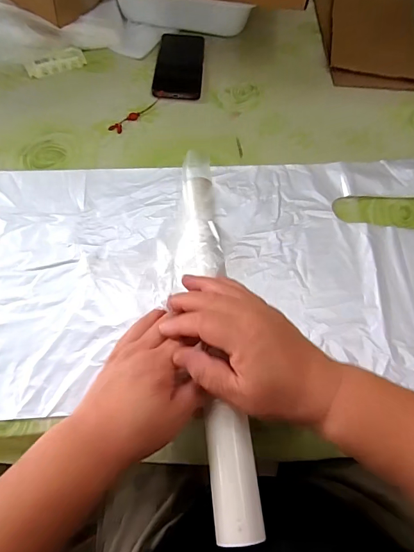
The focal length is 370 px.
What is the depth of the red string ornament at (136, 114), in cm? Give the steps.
Endpoints: (110, 131), (158, 100)
Real size ≈ 8.7 cm
Size in the image = √((158 - 110)² + (131 - 100)²) = 57 px
Distance = focal length · real size / size in the image = 370 · 8.7 / 57 = 56.5 cm
